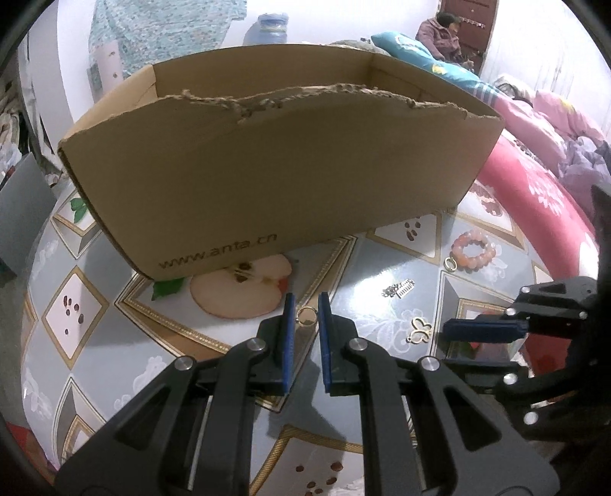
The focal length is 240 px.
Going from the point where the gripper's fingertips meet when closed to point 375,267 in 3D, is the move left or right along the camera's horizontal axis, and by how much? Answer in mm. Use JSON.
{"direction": "right", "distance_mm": 49}

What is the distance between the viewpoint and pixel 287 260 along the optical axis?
160 millimetres

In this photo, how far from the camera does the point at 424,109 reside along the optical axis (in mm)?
98

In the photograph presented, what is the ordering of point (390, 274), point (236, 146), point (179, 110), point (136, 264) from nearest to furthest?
point (179, 110)
point (236, 146)
point (136, 264)
point (390, 274)

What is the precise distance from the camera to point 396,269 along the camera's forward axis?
0.163 metres

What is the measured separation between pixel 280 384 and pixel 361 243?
0.419 ft

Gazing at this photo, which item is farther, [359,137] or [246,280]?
[246,280]

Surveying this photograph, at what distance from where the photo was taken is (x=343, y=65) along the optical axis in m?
0.250

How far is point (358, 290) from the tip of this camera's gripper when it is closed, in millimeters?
40

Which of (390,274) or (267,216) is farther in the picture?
(390,274)

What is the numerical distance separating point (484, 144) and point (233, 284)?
22.5cm

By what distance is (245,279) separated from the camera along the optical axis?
14.8 cm

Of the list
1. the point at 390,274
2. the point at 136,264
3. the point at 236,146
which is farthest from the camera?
the point at 390,274

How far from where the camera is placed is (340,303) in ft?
0.472

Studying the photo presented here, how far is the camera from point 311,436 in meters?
0.094

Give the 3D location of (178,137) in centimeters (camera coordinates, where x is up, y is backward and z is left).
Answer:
(3.9, -7.1, 4.8)

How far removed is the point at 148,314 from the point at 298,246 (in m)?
0.115

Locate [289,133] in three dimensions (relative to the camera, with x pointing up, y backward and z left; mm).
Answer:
(45, -89, 7)

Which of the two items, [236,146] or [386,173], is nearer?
[236,146]

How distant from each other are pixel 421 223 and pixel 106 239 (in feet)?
0.941

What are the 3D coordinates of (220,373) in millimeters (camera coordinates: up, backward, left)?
(-41, -62, 27)

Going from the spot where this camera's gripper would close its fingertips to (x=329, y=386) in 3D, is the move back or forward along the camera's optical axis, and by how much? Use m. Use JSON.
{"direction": "back", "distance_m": 0.065}

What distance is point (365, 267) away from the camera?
162 mm

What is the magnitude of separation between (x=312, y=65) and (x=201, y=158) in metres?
0.258

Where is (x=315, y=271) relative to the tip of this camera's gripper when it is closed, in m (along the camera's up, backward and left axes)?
(0.016, -0.026, -0.006)

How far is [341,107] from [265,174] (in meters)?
0.045

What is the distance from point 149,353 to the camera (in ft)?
0.356
